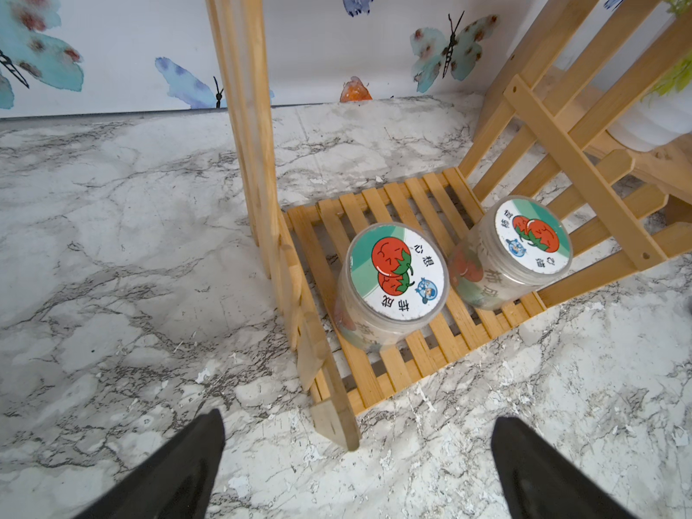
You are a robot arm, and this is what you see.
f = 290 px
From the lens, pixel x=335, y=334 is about 29.0 cm away.
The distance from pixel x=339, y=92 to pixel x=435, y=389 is 41.1 cm.
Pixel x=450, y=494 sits 25.6 cm from the camera.
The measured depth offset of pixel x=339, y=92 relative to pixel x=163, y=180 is 11.4 cm.
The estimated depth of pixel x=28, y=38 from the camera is 30.5 cm.
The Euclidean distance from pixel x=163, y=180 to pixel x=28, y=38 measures 16.6 cm.
